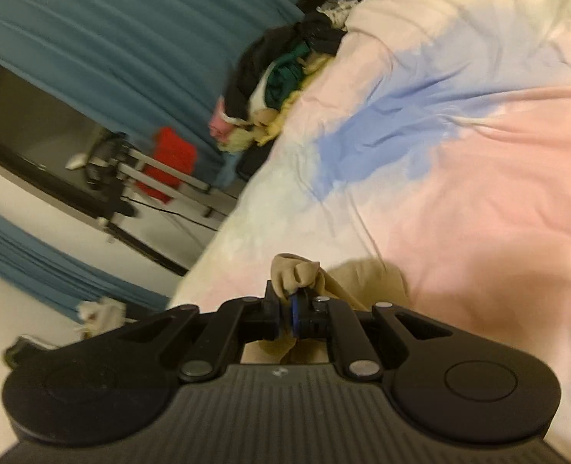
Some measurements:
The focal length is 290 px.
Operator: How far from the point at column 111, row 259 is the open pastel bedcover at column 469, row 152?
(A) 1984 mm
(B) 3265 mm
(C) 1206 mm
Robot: A
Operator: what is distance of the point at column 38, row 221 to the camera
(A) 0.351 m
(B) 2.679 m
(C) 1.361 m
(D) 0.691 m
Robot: C
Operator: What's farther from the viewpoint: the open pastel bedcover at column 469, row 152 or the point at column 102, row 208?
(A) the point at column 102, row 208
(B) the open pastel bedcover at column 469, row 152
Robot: A
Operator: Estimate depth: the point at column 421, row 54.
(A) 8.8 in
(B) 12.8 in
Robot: B
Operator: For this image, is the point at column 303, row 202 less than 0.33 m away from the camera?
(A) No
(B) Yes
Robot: A
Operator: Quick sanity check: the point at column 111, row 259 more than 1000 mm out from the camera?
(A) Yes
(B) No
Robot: A
